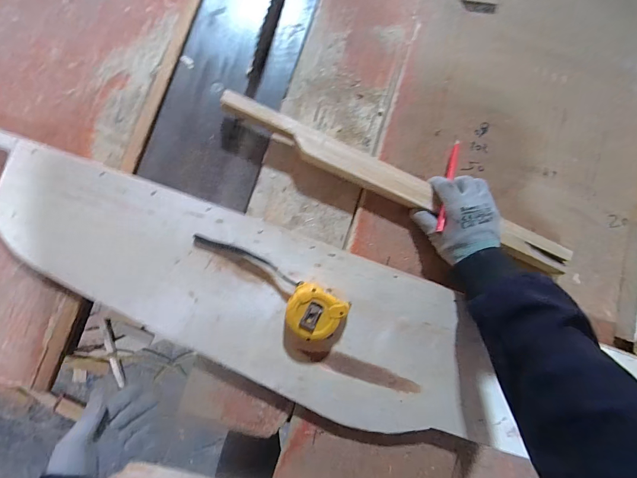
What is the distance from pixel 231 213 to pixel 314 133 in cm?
15.3

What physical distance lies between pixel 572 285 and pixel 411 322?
30.0cm

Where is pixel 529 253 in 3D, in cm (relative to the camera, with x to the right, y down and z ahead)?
(30.8, 2.1, 48.5)

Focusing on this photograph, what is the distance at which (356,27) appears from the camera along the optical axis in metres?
0.51

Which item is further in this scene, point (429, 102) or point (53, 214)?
point (429, 102)

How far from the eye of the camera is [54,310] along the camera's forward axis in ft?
1.36

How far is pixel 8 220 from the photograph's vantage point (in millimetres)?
397

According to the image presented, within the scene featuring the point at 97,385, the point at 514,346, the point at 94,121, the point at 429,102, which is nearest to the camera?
the point at 514,346

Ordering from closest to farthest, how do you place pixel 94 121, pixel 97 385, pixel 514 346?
pixel 514 346 < pixel 94 121 < pixel 97 385

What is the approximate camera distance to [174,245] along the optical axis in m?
0.41

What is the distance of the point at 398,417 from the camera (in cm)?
45.3

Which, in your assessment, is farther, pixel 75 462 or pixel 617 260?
pixel 617 260

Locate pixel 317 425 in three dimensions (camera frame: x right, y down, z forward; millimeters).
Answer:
(-2, 258, 460)

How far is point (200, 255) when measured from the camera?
1.368 ft

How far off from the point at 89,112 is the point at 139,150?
79 millimetres

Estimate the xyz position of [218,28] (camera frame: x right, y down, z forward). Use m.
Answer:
(-0.144, -0.304, 0.480)

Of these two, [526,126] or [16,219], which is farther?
[526,126]

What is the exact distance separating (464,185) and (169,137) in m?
0.40

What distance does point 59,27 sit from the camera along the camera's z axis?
0.45 metres

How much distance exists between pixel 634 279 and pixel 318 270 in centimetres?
49.9

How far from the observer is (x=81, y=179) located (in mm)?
398

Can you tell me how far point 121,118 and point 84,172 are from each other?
0.10 meters

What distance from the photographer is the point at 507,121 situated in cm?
52.0
